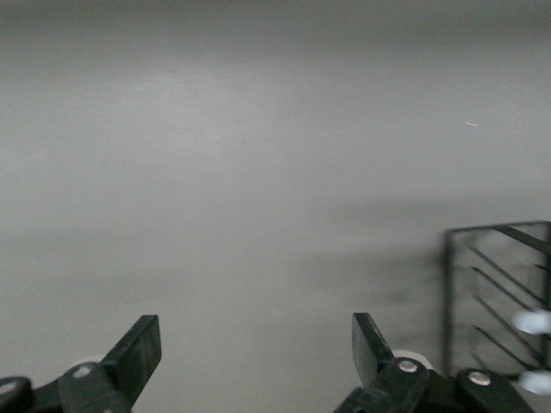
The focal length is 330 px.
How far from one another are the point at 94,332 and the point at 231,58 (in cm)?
45.4

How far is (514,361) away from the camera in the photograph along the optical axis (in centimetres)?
46.5

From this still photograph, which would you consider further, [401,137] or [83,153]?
[83,153]

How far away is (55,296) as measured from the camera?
509 mm

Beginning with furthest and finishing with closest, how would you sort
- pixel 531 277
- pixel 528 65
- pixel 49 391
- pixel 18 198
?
pixel 18 198 → pixel 531 277 → pixel 528 65 → pixel 49 391

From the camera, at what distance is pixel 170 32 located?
422 mm

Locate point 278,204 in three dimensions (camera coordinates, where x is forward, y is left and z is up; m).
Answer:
(0.452, 0.000, 0.008)

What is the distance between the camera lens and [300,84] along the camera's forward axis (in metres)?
0.42

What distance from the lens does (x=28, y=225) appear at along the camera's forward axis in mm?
490

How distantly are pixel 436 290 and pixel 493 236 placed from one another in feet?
0.34

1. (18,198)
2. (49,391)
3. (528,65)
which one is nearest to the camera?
(49,391)

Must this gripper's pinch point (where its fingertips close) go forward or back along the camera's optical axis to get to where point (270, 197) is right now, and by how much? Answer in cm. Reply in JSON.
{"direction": "forward", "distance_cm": 28.7}

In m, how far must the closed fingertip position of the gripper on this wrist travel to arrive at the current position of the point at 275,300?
0.32

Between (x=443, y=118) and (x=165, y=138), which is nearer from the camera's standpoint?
(x=443, y=118)

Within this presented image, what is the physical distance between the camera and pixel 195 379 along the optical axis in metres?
0.52

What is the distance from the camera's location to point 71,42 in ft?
1.43

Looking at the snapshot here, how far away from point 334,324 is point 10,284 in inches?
19.59

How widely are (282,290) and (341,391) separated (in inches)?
7.18

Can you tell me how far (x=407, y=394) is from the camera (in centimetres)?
9.2

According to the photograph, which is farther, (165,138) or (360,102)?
(165,138)

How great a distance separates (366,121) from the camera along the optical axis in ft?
1.39

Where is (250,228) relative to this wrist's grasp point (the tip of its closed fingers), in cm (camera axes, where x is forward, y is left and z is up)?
(29.8, 2.7, 3.7)

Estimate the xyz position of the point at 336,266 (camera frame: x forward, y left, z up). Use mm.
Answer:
(462, -80, -78)

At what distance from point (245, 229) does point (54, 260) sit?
297mm

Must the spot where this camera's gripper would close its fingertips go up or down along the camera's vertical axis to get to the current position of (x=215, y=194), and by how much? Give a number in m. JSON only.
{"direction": "up", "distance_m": 0.084}

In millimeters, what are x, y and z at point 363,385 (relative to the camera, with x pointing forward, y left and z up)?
(135, -35, -71)

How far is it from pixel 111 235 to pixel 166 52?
0.870 feet
